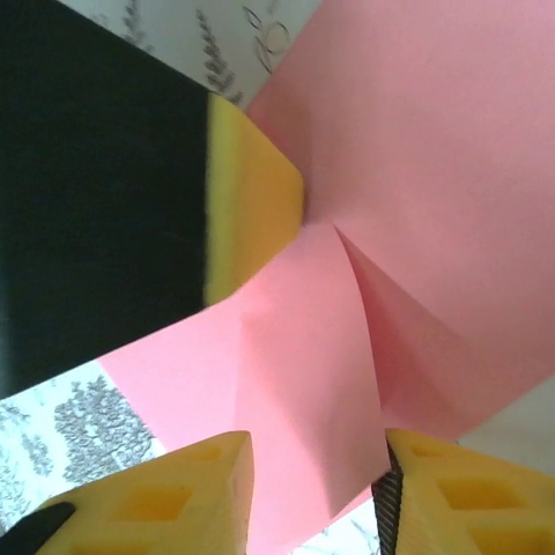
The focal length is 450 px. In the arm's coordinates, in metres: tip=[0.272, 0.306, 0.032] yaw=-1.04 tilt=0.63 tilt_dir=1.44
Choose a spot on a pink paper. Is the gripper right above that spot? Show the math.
Pink paper: pixel (274, 363)
Going straight down, the gripper lands at: (346, 424)
Gap right in the image ≈ -0.023 m
Gap up in the image ≈ 0.010 m
Image right, in the arm's axes = (cos(yaw), sin(yaw)) = (cos(-1.04), sin(-1.04)) = (0.506, -0.862)
Image up, in the arm's axes = (-sin(yaw), cos(yaw)) = (0.862, 0.506)
Move = gap right × image right + gap up × image up = -0.023 × (0.506, -0.862) + 0.010 × (0.862, 0.506) = (-0.003, 0.025) m
New position = tip + move = (0.272, 0.306) + (-0.003, 0.025) = (0.269, 0.331) m
Distance to move = √((-0.003)² + 0.025²) = 0.025 m
Lined up (within 0.02 m)? 0.025 ≥ 0.02, so no
